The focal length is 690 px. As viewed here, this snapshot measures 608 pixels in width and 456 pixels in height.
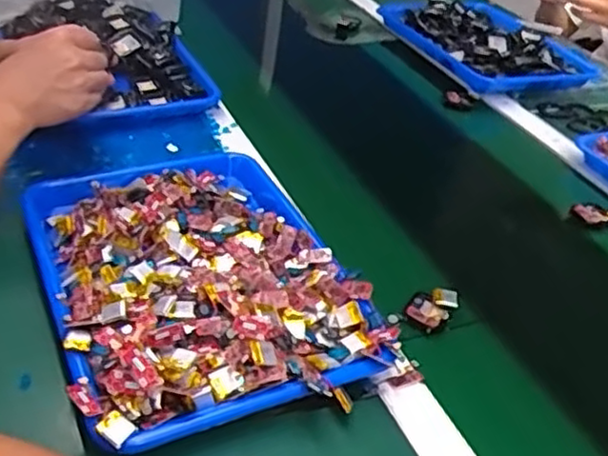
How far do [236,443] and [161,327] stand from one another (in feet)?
0.332

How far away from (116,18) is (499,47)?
0.586 metres

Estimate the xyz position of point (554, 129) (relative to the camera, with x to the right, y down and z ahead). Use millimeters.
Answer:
(341, -134, 959)

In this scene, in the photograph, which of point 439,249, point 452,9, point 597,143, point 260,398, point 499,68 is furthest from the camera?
point 439,249

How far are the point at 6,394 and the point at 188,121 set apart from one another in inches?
15.37

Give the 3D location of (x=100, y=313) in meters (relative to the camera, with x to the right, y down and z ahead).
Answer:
(-0.156, 0.066, 0.529)

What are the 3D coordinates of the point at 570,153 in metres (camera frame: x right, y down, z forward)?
(0.350, -0.098, 0.925)

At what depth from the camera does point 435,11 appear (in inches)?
45.66

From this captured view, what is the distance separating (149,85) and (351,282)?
0.465 meters

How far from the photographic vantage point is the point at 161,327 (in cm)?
51.0

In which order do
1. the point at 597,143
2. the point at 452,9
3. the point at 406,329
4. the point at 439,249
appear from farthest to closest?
the point at 439,249
the point at 452,9
the point at 597,143
the point at 406,329

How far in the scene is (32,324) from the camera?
64.3 cm

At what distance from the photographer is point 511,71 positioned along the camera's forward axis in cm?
102.7

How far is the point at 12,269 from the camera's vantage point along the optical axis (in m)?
0.629

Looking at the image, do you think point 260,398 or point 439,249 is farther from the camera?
point 439,249

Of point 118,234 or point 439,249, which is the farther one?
point 439,249

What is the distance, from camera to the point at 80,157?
785mm

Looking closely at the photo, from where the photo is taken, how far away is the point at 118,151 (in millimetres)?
798

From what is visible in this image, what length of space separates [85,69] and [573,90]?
0.748 m

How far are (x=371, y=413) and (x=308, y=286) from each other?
0.116 meters

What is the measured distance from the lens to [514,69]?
1.027 m

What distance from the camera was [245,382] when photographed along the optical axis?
19.78 inches
